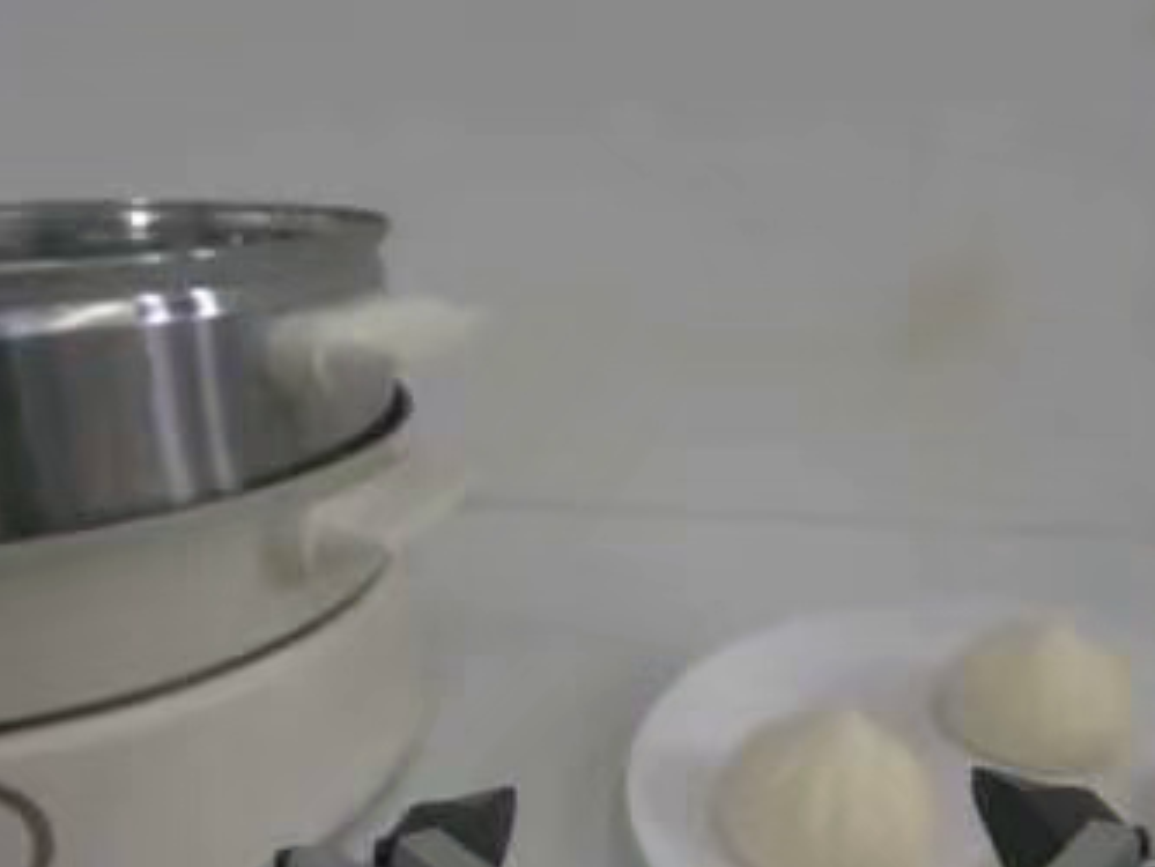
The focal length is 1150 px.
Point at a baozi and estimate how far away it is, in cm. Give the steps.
Position in the image: (834, 802)
Endpoints: (712, 806), (938, 806)
Size in pixels = 938 - 712 = 226 px
Real size ≈ 8.6 cm
Depth = focal length · real size / size in pixels = 1150 · 8.6 / 226 = 43.8 cm
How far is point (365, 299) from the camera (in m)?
0.387
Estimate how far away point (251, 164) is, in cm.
73.1
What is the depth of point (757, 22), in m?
0.670
